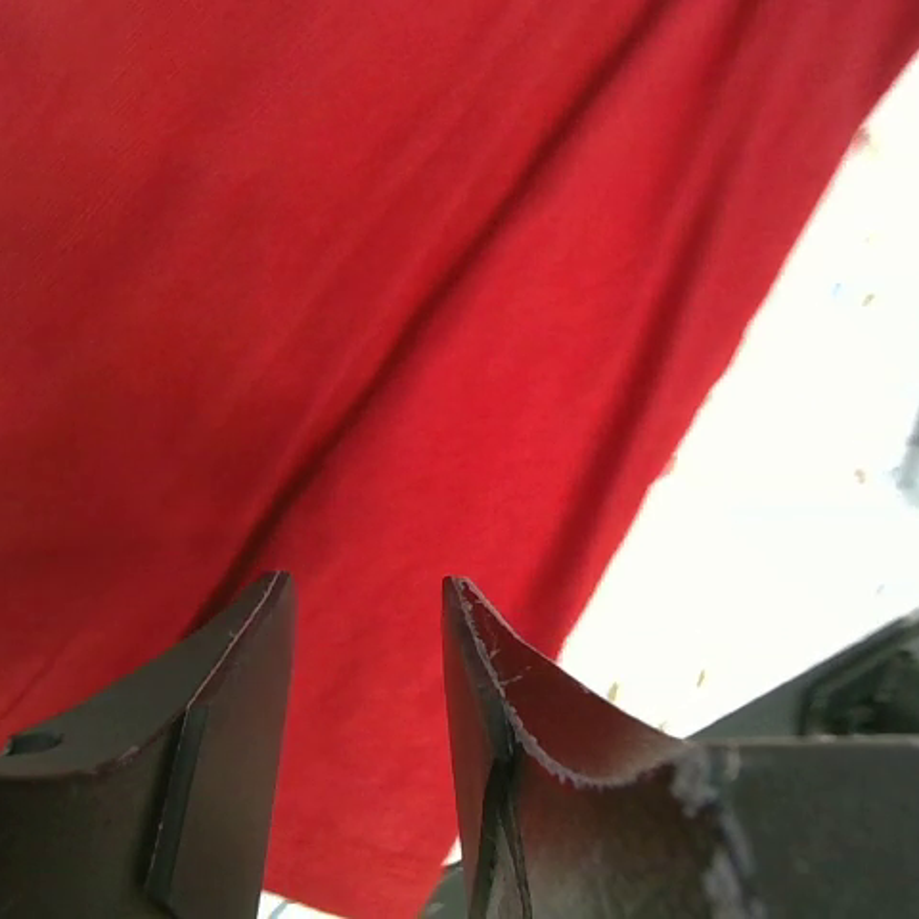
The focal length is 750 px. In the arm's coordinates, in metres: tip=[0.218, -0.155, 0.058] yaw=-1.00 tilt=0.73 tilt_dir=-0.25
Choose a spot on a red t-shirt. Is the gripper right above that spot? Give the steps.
Red t-shirt: at (259, 288)
Going straight down, the gripper lands at: (260, 500)
Offset right in the image ~ 0.001 m
Offset up in the image ~ 0.053 m
Image right, in the arm's axes = (cos(yaw), sin(yaw)) = (cos(-1.00), sin(-1.00)) = (0.540, -0.841)
Image up, in the arm's axes = (-sin(yaw), cos(yaw)) = (0.841, 0.540)
Move = offset right * image right + offset up * image up = 0.001 * (0.540, -0.841) + 0.053 * (0.841, 0.540) = (0.045, 0.028) m
Target = tip + move = (0.218, -0.155) + (0.045, 0.028) = (0.263, -0.127) m
Length of the move = sqrt(0.045**2 + 0.028**2) = 0.053 m
Lined up (within 0.02 m)? 0.053 >= 0.02, so no
